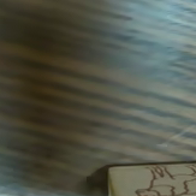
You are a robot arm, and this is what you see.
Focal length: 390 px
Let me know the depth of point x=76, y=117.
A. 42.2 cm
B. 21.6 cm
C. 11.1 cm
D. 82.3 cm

C

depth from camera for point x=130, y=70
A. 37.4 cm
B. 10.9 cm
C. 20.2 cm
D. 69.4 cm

B

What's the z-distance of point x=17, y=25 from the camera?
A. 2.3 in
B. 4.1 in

B

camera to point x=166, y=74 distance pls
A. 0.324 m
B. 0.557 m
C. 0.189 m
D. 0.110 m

D

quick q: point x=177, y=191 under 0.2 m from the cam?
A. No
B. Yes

B

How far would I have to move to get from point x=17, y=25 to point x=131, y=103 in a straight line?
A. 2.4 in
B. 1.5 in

B

